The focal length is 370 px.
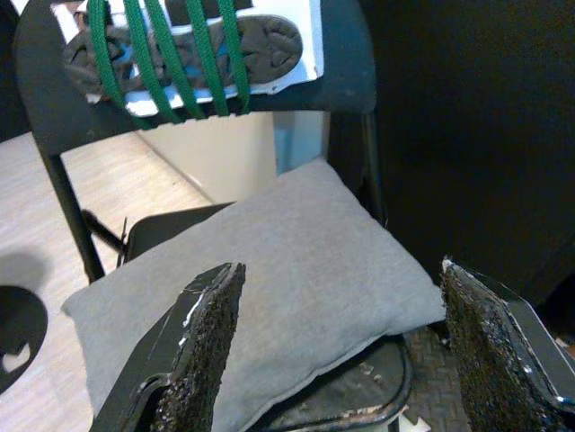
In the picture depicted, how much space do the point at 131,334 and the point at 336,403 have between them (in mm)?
229

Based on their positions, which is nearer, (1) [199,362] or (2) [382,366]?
(1) [199,362]

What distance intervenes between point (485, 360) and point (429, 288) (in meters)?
0.355

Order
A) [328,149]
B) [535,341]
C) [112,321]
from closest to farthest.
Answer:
[535,341], [112,321], [328,149]

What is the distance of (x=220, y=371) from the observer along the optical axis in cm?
9.5

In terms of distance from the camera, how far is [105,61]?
1.232ft

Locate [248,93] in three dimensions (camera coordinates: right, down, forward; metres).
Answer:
(-0.052, -0.141, 0.422)

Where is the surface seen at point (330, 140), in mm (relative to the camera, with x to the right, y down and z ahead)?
(74, -151, 745)

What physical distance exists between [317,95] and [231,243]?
0.685 ft

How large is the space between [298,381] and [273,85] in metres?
0.319

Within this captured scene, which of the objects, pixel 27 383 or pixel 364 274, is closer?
pixel 364 274

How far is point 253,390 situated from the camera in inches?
13.06

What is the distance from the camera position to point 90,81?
0.390 meters

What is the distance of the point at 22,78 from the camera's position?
40.8 cm

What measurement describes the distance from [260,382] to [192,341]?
288 mm

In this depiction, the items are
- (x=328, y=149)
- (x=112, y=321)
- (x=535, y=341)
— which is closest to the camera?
(x=535, y=341)

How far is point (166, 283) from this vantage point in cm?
38.5

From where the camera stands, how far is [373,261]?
1.343 feet

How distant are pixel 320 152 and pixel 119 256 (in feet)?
1.419

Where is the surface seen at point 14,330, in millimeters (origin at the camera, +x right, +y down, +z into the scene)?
(-675, 279, 884)

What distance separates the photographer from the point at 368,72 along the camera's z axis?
447 mm

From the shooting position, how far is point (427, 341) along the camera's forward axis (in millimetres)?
848
